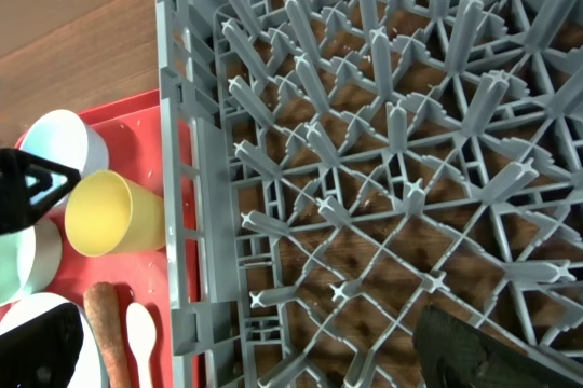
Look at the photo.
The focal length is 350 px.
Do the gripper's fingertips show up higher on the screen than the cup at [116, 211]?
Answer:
no
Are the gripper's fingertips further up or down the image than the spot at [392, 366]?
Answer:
up
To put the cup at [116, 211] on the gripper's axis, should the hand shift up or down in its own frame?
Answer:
down
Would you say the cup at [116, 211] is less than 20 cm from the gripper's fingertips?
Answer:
no
